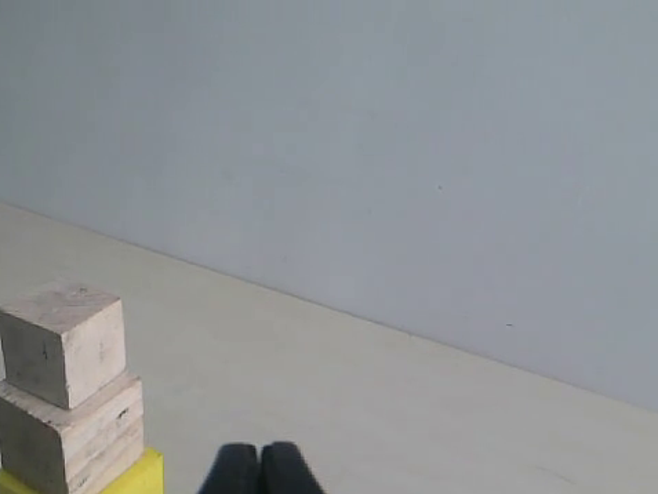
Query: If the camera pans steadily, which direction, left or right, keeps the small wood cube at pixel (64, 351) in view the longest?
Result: left
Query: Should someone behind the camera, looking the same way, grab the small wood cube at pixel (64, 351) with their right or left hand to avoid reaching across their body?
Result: left
